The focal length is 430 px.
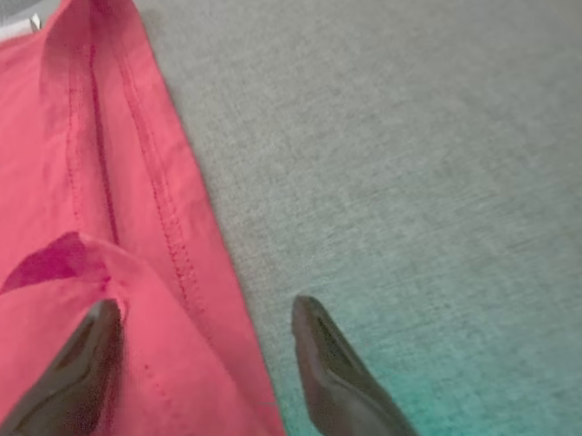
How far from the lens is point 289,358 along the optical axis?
4.23 inches

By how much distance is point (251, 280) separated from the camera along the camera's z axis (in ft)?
0.40

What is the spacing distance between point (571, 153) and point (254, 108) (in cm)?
9.6

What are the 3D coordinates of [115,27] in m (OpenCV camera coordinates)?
(-0.080, -0.088, 0.194)

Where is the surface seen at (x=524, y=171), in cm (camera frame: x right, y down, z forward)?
(6.3, -1.2, 13.5)

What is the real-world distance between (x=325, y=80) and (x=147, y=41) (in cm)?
8.4

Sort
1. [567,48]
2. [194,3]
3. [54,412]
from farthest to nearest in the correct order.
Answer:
[194,3] → [567,48] → [54,412]

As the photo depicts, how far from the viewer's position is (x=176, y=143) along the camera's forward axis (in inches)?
5.98

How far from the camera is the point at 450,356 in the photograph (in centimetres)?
10.7

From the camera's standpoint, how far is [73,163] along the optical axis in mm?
141

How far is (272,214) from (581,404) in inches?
3.41

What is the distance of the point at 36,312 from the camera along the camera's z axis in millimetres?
97

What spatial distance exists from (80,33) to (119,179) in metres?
0.08

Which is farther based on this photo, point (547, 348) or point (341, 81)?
point (341, 81)

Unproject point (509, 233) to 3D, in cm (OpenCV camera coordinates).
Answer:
(5.6, 0.5, 12.4)

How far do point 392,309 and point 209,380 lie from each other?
51mm

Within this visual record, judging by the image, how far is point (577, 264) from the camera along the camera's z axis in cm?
11.8

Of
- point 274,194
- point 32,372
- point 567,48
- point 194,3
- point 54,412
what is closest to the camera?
point 54,412

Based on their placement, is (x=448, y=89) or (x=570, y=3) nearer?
(x=448, y=89)

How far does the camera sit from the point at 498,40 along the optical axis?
0.555 feet

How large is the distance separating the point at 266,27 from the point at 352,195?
9.9cm

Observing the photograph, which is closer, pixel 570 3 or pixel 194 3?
pixel 570 3

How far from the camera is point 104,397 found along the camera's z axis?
0.08 meters
